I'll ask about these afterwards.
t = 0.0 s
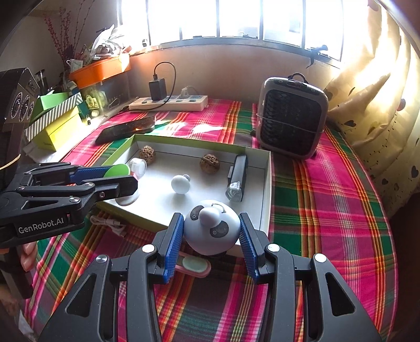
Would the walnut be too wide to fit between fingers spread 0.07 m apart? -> No
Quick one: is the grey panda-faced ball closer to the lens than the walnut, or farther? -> Closer
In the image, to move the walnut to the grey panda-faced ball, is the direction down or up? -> Down
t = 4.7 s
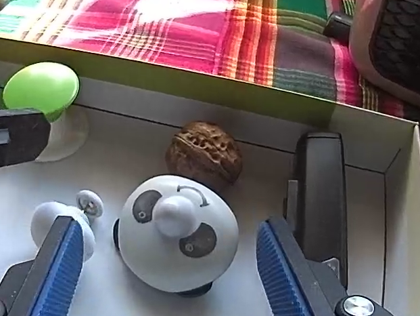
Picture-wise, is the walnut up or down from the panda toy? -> Up
